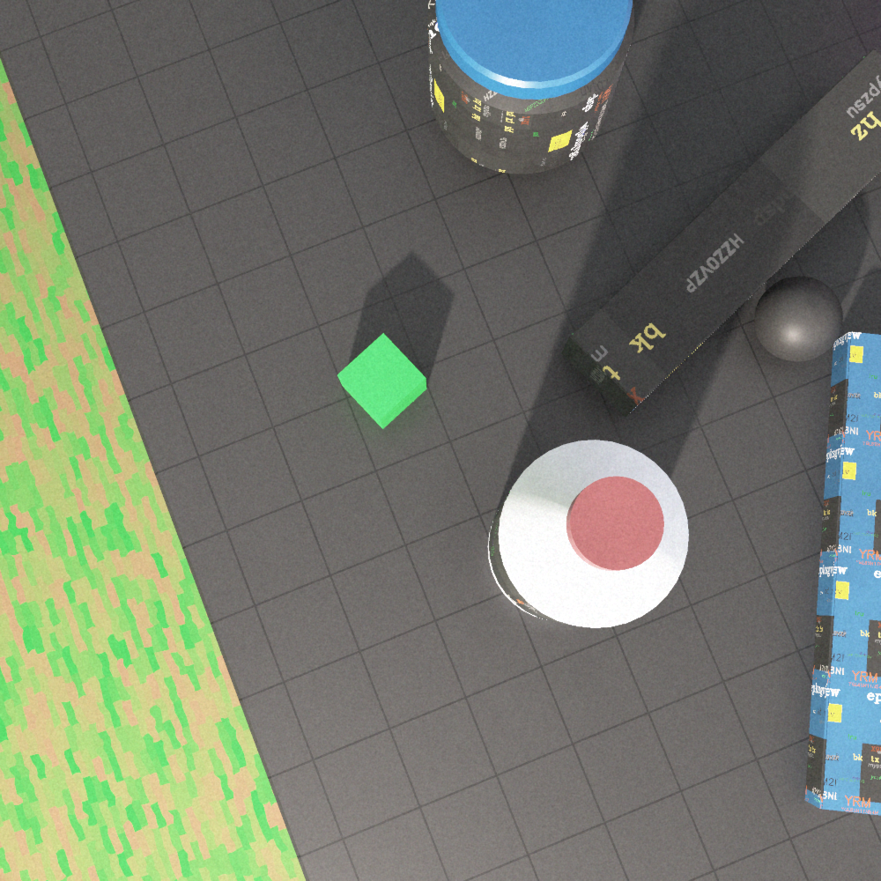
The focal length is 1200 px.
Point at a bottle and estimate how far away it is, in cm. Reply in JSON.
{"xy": [589, 536], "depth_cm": 38.2}
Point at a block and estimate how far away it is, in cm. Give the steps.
Pixel: (382, 381)
Edges: (359, 355), (406, 406)
Size in pixels = √((406 − 359)² + (406 − 355)²) = 69 px
True size ≈ 3.2 cm
Distance = focal length × true size / size in pixels = 1200 × 3.2 / 69 = 55.7 cm
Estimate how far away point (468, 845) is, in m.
0.55
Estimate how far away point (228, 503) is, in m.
0.57
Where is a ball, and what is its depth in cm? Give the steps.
Pixel: (798, 318)
Edges: (767, 349), (829, 287)
Size in pixels = √((829 − 767)² + (349 − 287)²) = 88 px
True size ≈ 3.9 cm
Distance = focal length × true size / size in pixels = 1200 × 3.9 / 88 = 53.2 cm
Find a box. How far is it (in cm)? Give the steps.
Pixel: (734, 243)
Edges: (715, 198), (781, 266)
Size in pixels = √((781 − 715)² + (266 − 198)²) = 95 px
True size ≈ 4.3 cm
Distance = focal length × true size / size in pixels = 1200 × 4.3 / 95 = 54.3 cm
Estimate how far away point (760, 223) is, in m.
0.55
